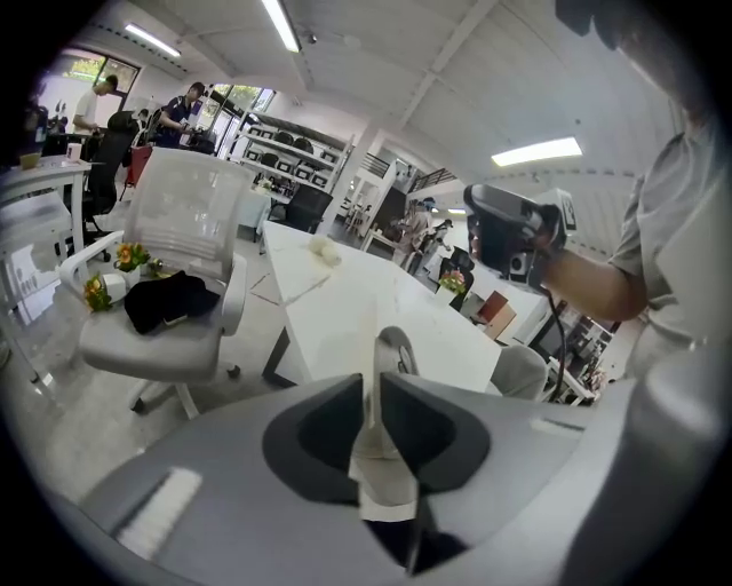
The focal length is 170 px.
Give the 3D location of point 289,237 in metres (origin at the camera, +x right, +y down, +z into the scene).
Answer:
(-0.241, -0.161, 0.477)

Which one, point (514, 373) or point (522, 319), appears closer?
point (514, 373)

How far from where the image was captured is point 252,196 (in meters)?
1.732

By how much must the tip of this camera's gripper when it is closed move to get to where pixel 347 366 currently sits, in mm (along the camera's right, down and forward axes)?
(-34, 33, 75)

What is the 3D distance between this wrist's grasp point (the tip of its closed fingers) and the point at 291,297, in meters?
0.189

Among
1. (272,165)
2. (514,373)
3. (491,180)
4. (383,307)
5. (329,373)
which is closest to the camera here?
(329,373)

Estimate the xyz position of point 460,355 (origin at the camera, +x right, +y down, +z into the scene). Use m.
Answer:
(0.206, 0.148, 0.352)

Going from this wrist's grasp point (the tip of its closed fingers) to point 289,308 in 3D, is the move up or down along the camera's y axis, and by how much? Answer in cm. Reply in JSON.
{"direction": "up", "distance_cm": 2.9}

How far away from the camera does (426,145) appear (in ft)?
8.821

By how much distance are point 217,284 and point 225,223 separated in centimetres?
23.5

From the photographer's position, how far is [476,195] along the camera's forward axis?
16.4cm

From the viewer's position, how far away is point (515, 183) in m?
2.122

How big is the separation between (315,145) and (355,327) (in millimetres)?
3464

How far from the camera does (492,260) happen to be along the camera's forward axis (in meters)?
0.214

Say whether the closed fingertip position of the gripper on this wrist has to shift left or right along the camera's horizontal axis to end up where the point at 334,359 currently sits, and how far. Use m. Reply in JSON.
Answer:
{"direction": "left", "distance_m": 0.048}

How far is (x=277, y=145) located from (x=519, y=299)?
5560 millimetres

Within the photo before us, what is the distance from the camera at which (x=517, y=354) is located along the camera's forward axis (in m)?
0.689

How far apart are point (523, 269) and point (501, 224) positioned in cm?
6.7

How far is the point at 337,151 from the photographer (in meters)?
2.386

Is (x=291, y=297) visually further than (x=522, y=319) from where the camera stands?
No

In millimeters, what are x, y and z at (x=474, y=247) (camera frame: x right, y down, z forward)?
(152, -63, 224)

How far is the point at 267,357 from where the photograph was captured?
875 millimetres

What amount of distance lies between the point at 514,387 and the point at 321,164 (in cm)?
344.9

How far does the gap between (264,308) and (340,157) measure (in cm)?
252.5

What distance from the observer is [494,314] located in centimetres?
282.2

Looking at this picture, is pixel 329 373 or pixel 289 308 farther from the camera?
pixel 289 308

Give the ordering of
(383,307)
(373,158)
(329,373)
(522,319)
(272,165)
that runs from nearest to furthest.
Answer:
(329,373) → (383,307) → (272,165) → (522,319) → (373,158)
